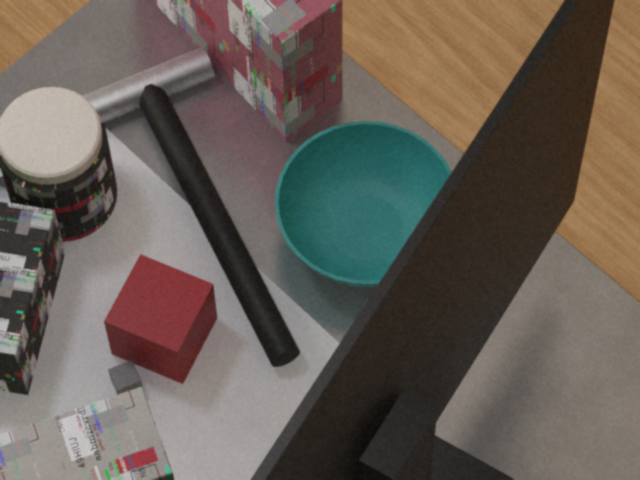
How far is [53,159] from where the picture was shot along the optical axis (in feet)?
5.469

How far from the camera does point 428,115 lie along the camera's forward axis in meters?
2.507

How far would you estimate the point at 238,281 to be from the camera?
1.716 metres

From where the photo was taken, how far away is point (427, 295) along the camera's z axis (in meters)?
1.326

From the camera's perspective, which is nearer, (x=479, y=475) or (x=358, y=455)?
(x=358, y=455)

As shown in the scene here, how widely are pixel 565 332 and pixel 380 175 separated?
19.6 cm

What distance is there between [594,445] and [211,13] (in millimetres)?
454

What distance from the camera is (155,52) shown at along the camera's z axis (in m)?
1.838

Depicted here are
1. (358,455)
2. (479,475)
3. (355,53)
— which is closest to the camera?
(358,455)

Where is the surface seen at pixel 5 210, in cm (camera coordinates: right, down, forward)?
(-24.1, -2.3, 168.5)

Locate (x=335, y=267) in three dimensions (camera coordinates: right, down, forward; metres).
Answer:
(0.012, 0.022, 1.734)

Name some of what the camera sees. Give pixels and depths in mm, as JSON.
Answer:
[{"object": "block", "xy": [125, 377], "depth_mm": 1684}, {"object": "hammer", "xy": [199, 187], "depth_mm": 1751}]

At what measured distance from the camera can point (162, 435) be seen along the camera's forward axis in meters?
1.684

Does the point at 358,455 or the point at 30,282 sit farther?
the point at 30,282

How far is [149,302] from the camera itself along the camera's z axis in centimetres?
166.6

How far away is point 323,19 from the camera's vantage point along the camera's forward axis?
66.13 inches

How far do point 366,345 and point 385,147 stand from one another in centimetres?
54.1

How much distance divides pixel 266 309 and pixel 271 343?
0.028m
